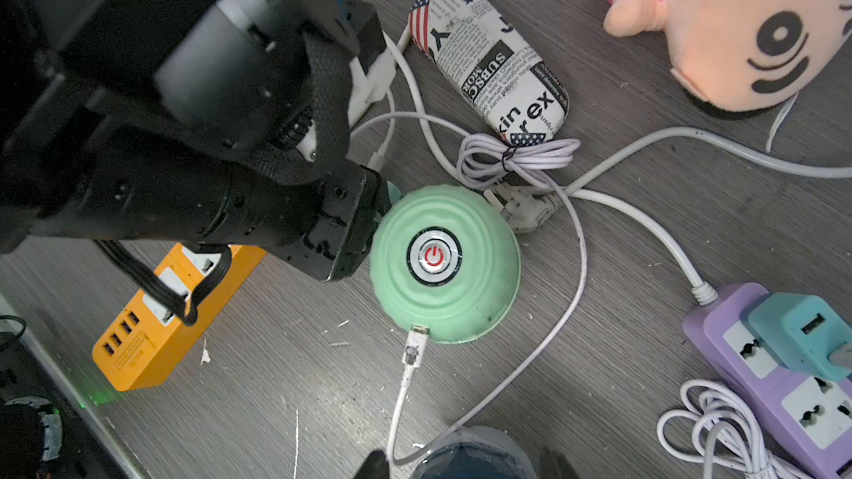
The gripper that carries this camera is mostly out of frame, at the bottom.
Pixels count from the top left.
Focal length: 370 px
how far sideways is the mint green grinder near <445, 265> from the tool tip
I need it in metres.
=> Left 0.014 m.
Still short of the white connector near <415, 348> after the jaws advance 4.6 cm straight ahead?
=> Yes.
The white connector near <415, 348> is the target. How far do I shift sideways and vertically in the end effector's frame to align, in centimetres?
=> Left 2.9 cm, then down 3.6 cm.
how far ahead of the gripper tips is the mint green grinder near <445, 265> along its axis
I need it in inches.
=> 4.1 in.
